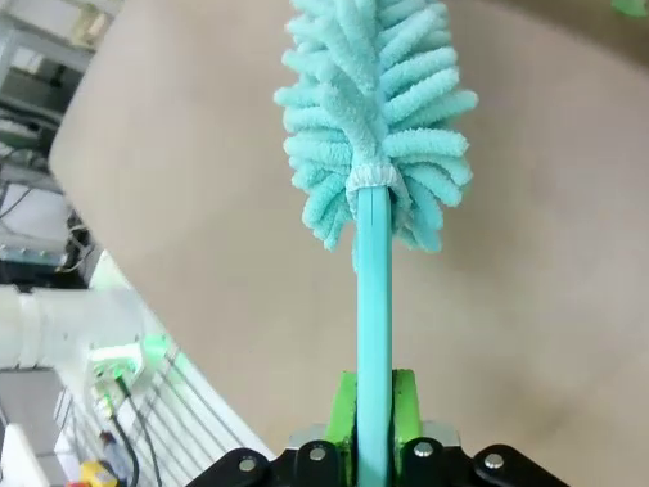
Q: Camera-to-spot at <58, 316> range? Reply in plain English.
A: The camera is 56.0 cm from the spot at <58, 316>.
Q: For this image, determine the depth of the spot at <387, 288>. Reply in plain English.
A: Maybe 12.5 cm.
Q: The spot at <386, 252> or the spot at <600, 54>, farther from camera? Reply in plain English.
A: the spot at <600, 54>
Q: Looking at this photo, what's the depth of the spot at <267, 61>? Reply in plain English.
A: About 42.7 cm.
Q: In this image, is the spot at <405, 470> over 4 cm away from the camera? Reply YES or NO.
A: YES
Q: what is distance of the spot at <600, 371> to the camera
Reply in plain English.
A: I'd say 24.9 cm.
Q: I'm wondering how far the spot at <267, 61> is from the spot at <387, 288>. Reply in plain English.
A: It comes to 36.4 cm.
